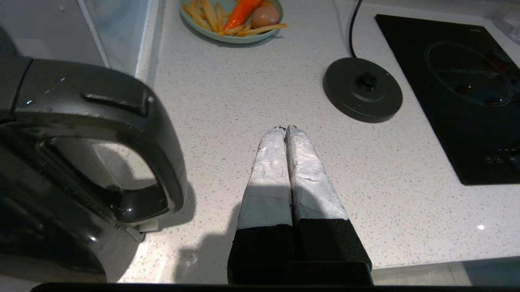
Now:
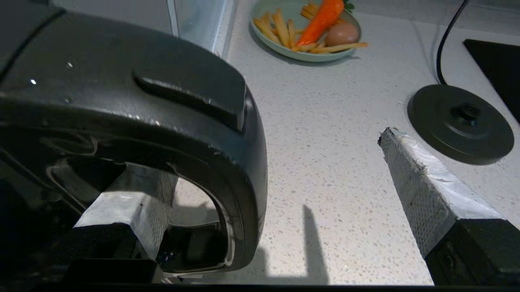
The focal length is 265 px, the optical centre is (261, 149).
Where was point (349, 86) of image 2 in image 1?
[273, 64]
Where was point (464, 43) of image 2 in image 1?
[375, 18]
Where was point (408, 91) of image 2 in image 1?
[325, 65]
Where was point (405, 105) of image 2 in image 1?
[321, 77]
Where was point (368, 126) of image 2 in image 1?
[288, 98]
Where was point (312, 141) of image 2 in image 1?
[240, 115]
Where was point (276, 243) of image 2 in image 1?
[210, 200]
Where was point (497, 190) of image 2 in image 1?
[387, 141]
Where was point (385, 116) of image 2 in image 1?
[303, 88]
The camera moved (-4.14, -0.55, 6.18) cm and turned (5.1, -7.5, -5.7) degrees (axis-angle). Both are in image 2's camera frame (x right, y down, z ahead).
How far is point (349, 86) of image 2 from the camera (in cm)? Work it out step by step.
Match in image 1: (273, 64)
Lens distortion: small
Without the rotation = (273, 64) rotated by (-5.1, 7.5, 5.7) degrees = (315, 91)
Disparity in x = 315 - 349 = -34 px
Pixels from centre = 315 - 261 = 54 px
Depth = (focal length * move right - pixels from centre * move ahead) / disparity = (265 * (-4.14) - 54 * 6.18) / (-34) = (-1097.1 - 333.72) / (-34) = -1430.82 / (-34) = 42.1 cm
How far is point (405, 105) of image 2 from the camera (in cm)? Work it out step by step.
Match in image 1: (321, 77)
Lens distortion: small
Without the rotation = (321, 77) rotated by (-5.1, 7.5, 5.7) degrees = (363, 108)
Disparity in x = 363 - 405 = -42 px
Pixels from centre = 363 - 261 = 102 px
Depth = (focal length * move right - pixels from centre * move ahead) / disparity = (265 * (-4.14) - 102 * 6.18) / (-42) = (-1097.1 - 630.36) / (-42) = -1727.46 / (-42) = 41.1 cm
